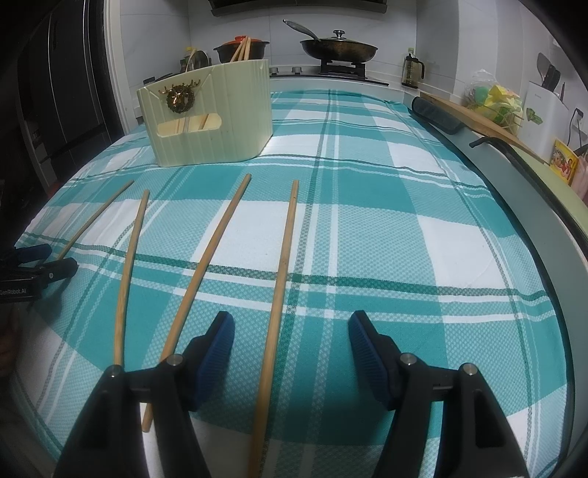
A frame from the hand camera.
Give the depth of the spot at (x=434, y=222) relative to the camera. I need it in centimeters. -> 17.1 cm
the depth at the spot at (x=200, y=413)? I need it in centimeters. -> 8.5 cm
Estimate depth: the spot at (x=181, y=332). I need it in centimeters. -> 11.4 cm
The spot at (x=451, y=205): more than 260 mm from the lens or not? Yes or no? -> no
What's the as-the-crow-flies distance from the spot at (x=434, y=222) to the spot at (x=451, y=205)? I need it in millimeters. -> 50 mm
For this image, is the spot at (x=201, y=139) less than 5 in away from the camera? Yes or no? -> no
